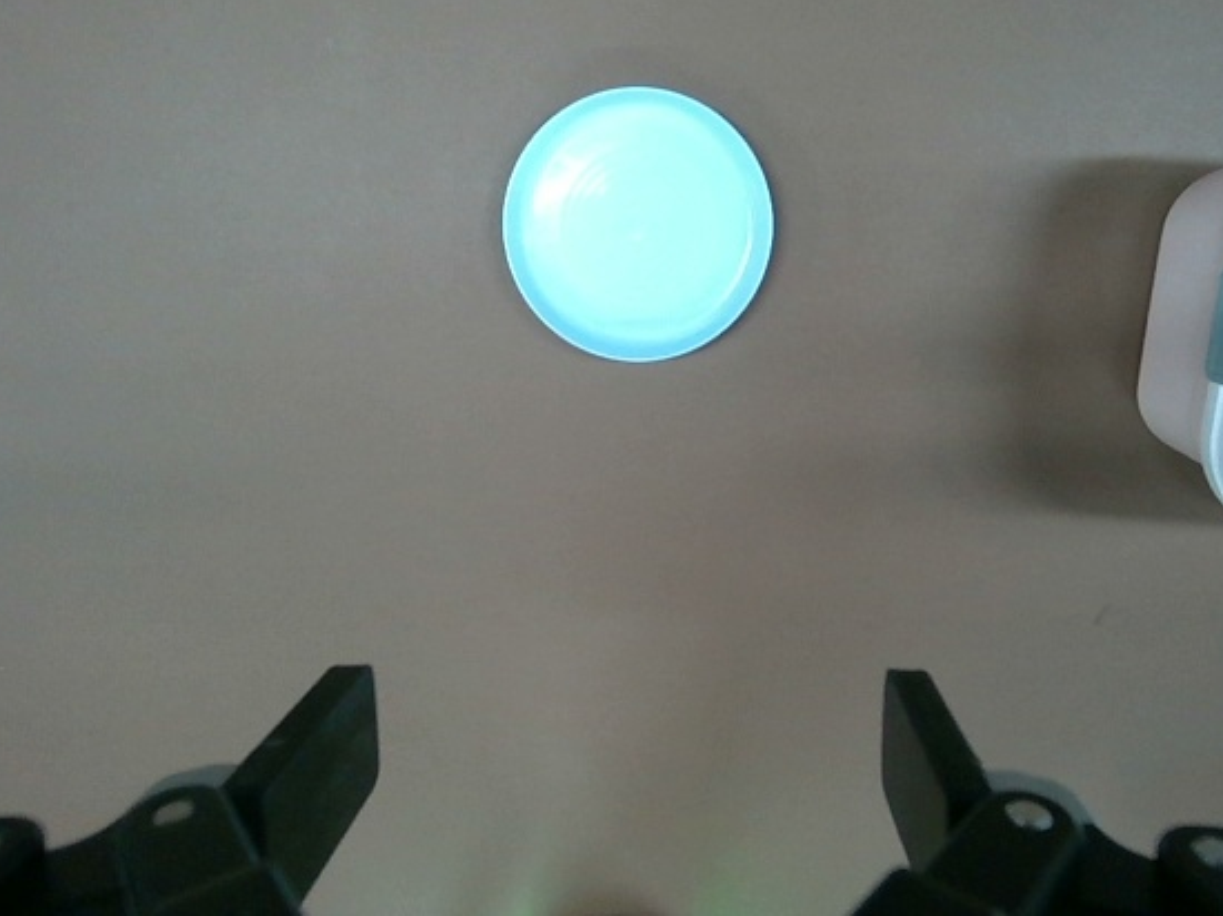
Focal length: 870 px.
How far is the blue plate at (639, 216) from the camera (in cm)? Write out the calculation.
Real size ≈ 18.5 cm
Edge pixels: (541, 127), (733, 319)
Size in the image = sqrt((733 - 541)^2 + (319 - 127)^2) = 272 px
Depth = focal length * real size / size in the image = 870 * 18.5 / 272 = 59.2 cm
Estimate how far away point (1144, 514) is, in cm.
63.9
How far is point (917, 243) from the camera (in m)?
0.608
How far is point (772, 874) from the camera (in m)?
0.702
